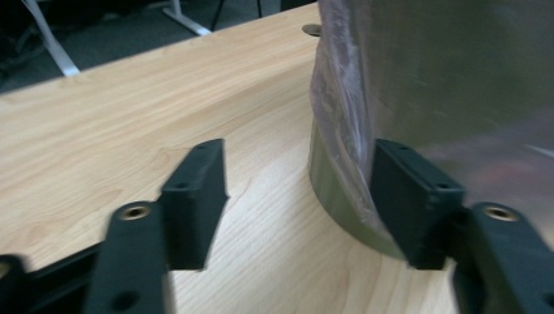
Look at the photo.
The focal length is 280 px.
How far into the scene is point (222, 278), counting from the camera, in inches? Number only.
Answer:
7.2
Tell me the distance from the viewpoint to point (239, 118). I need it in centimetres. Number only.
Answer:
29.2
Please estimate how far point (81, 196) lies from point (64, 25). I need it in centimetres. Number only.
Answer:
197.9
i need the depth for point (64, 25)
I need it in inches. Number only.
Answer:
65.0
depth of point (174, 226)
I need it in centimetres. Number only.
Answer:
7.6
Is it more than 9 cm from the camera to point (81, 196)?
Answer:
Yep.
